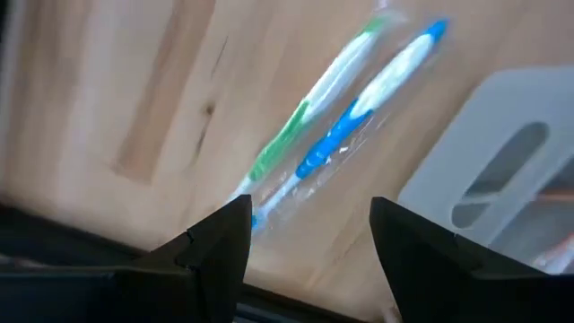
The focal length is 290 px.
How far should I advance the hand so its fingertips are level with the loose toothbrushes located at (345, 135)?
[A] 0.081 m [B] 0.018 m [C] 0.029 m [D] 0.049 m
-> [A]
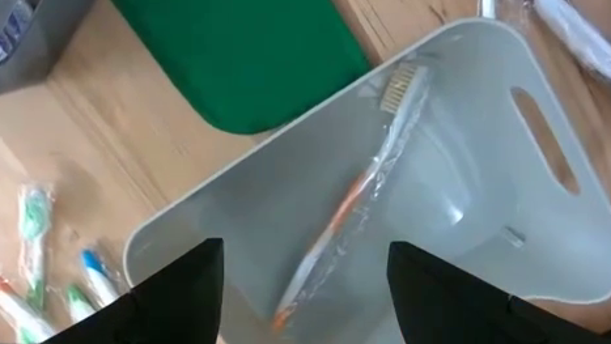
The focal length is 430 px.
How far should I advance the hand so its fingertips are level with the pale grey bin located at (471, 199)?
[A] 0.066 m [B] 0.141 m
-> [B]
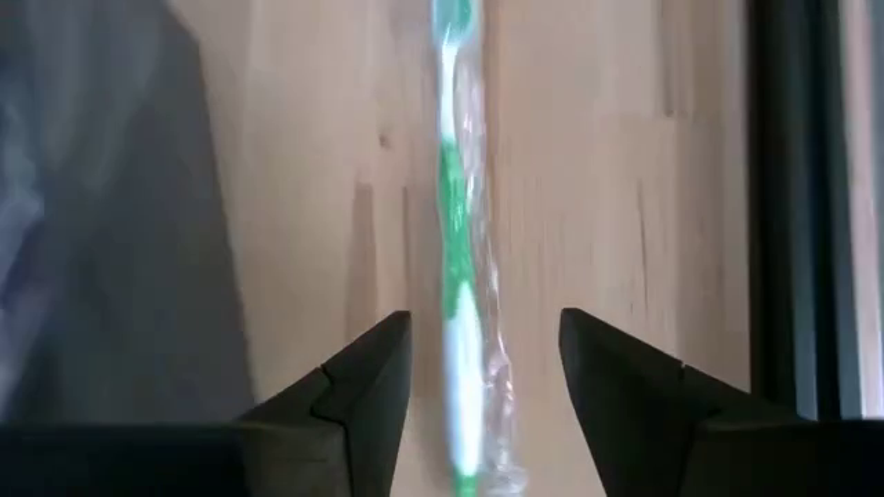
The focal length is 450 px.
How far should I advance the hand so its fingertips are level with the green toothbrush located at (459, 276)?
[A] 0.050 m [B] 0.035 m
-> [A]
